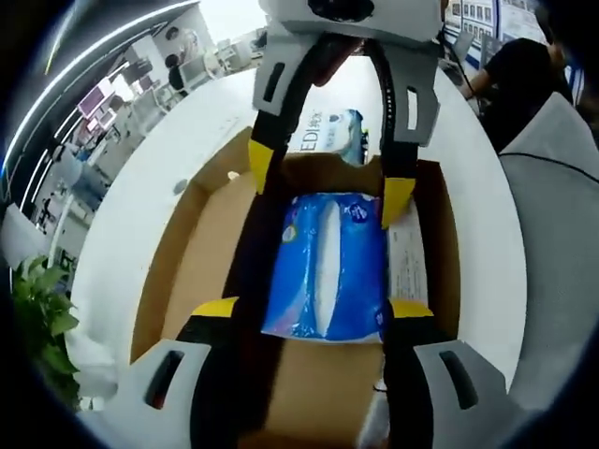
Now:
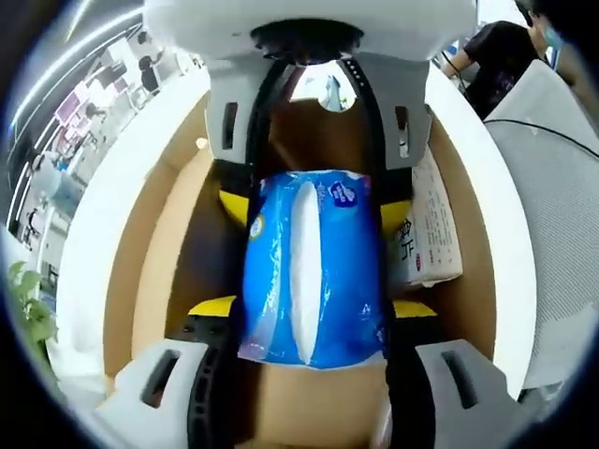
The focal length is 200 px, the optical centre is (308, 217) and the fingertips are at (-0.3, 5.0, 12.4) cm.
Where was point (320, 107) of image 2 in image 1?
[343, 161]
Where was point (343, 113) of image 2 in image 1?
[363, 167]
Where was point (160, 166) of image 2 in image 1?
[193, 188]
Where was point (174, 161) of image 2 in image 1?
[206, 185]
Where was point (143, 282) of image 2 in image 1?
[175, 289]
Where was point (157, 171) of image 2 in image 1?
[190, 193]
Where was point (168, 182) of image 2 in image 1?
[199, 205]
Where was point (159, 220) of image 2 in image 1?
[191, 239]
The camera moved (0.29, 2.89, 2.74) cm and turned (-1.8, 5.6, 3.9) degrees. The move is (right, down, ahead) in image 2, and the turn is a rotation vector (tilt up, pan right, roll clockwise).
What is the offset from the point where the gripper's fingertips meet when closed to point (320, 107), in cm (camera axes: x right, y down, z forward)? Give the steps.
Match in image 1: (343, 161)
Lens distortion: too large to triangulate
Depth ≈ 13.7 cm
Right of the camera ≈ 1.0 cm
Down from the camera ≈ -8.5 cm
From the fingertips = (right, down, depth) − fingertips = (1.0, -8.5, 13.7) − (-0.3, 5.0, 12.4) = (1.3, -13.5, 1.3) cm
Between the fingers? no
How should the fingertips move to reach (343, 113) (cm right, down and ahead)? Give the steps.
Match in image 1: (363, 167)
Lens distortion: too large to triangulate
Depth ≈ 13.8 cm
Right of the camera ≈ 2.8 cm
Down from the camera ≈ -8.1 cm
From the fingertips = (right, down, depth) − fingertips = (2.8, -8.1, 13.8) − (-0.3, 5.0, 12.4) = (3.1, -13.1, 1.4) cm
Between the fingers? no
